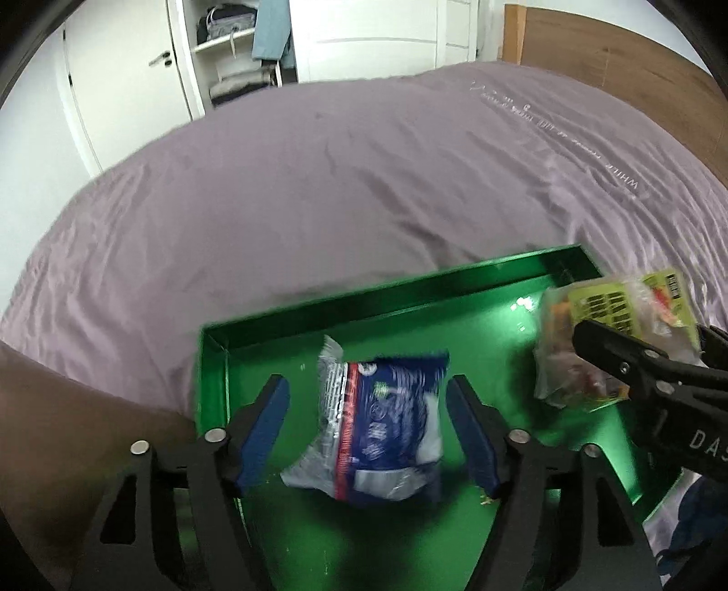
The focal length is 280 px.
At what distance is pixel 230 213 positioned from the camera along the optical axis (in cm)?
25.5

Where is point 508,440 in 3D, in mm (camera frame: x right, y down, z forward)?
(43, 40, 69)

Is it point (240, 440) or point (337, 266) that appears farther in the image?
point (337, 266)

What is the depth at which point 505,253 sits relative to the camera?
0.20 metres

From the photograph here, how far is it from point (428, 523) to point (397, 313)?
0.14 metres

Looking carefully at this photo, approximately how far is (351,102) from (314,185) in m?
0.34

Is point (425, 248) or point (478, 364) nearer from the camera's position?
point (478, 364)

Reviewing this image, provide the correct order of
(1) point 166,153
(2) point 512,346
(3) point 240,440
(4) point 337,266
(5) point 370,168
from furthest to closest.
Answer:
1. (1) point 166,153
2. (5) point 370,168
3. (4) point 337,266
4. (2) point 512,346
5. (3) point 240,440

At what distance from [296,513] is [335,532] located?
0.03 meters

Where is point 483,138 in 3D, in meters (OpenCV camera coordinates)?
(0.176, -0.248, 0.334)

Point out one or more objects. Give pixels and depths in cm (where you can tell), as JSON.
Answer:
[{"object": "wooden headboard", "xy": [637, 59]}, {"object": "blue-and-white snack packet", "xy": [387, 423], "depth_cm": 11.3}, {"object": "purple bedspread", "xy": [364, 182], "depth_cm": 26.3}, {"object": "open shelf", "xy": [237, 59]}, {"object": "green tray", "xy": [410, 291], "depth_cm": 18.2}]

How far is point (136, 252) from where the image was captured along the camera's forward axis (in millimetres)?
241

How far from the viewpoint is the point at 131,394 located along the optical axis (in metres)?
0.15

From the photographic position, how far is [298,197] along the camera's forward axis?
25.9 cm

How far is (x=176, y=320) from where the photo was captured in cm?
18.9

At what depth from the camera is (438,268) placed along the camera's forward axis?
202 millimetres

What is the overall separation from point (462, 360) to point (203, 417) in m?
0.17

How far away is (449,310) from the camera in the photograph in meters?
0.19
